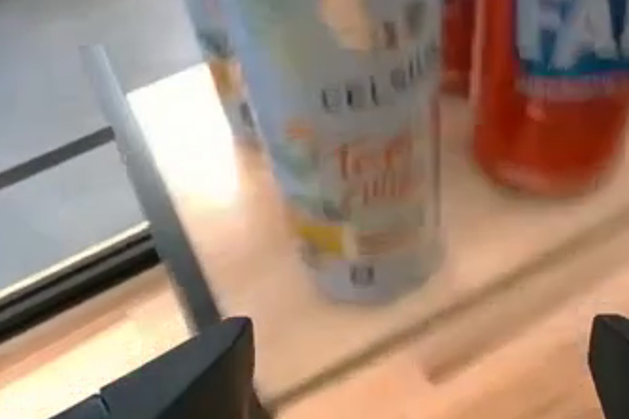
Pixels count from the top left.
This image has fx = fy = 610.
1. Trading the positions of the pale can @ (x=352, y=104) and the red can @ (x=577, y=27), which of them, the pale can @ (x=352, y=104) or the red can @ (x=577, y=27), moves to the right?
the pale can
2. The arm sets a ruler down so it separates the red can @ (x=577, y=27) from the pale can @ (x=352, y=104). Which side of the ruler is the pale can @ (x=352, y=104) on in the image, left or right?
left
